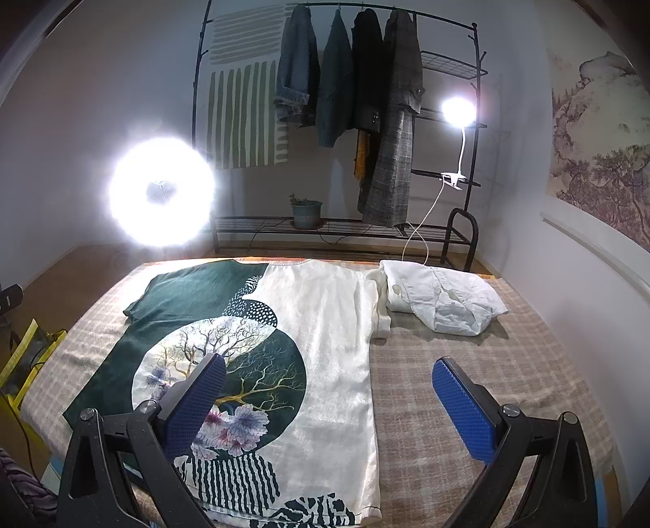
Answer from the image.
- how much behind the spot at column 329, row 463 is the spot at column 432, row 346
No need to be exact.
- About 17 centimetres.
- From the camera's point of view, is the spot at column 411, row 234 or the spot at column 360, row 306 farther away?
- That's the spot at column 411, row 234.
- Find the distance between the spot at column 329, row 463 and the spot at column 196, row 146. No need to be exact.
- I'd say 136 centimetres.
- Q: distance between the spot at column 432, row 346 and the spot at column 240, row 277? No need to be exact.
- Straight line: 45 centimetres.
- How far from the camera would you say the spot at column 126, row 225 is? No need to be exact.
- The depth is 52 centimetres.
